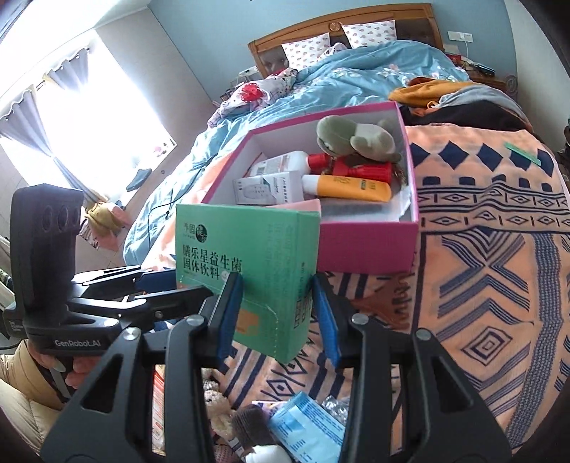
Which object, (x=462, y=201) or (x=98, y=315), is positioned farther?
(x=462, y=201)

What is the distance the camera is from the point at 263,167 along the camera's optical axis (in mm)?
391

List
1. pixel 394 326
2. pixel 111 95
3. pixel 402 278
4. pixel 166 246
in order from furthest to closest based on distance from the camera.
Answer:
pixel 111 95 > pixel 166 246 > pixel 402 278 > pixel 394 326

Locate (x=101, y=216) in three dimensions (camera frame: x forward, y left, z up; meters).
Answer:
(1.483, 1.665, 0.115)

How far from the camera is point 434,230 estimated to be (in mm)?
246

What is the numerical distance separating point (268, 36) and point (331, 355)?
2.375 metres

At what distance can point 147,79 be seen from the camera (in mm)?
1624

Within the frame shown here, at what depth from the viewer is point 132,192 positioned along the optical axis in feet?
6.090

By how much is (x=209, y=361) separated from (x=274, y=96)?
1.350m

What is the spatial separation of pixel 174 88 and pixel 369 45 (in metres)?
2.153

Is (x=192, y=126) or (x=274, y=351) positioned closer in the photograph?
(x=274, y=351)

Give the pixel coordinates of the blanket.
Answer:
[499,267]

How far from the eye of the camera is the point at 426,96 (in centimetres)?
53.8

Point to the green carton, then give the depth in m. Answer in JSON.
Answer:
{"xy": [249, 256], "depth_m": 0.119}

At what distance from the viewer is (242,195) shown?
0.370m

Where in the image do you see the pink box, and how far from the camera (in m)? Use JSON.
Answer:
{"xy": [367, 246], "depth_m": 0.206}

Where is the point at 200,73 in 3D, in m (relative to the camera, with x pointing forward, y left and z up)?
(2.106, 1.055, 2.000)

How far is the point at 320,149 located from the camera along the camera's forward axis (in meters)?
0.392

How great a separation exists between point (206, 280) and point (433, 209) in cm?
29.9

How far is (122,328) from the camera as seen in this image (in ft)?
0.271
